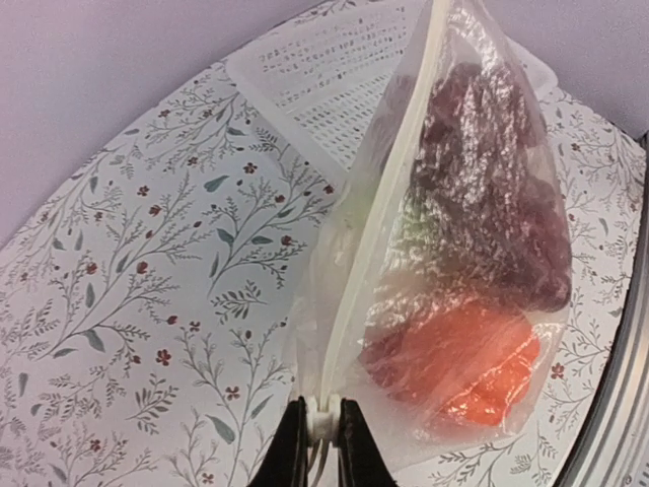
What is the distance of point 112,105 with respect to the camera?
0.426m

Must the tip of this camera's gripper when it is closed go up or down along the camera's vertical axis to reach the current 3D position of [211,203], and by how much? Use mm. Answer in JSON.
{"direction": "up", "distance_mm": 92}

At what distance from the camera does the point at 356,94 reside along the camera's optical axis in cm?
46.0

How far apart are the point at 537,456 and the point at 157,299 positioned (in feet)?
1.356

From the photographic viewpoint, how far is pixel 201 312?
322 mm

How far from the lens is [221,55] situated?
537mm

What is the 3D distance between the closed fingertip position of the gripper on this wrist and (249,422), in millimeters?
221

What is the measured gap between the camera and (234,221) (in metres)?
0.368

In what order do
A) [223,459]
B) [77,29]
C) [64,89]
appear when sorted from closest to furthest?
[223,459]
[77,29]
[64,89]

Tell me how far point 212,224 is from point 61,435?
0.299 metres

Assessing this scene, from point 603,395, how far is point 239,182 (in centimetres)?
48.2

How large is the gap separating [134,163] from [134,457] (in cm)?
36.0

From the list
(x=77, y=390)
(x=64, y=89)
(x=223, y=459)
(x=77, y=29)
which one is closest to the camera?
(x=223, y=459)

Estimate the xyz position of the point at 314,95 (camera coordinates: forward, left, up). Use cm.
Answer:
(44.8, 0.9, 19.7)

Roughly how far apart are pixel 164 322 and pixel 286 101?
0.307 meters

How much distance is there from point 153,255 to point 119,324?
0.086 m

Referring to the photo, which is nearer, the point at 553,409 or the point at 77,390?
the point at 553,409

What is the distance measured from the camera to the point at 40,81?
309 millimetres

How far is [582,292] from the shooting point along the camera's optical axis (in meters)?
0.314

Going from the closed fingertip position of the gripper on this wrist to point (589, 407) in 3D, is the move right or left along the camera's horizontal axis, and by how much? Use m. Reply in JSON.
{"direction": "right", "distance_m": 0.279}

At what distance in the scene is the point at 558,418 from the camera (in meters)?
0.255

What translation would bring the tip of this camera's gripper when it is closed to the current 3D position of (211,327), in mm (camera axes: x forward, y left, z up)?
(222, 107, -33)

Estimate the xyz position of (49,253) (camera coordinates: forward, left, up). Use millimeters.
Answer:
(358, 358, -19)

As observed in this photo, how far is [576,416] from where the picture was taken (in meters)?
0.253

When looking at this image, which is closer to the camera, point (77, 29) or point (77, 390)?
point (77, 390)

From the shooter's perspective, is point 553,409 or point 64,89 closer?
point 553,409

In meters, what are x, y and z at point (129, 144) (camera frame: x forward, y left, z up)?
(0.436, 0.278, 0.137)
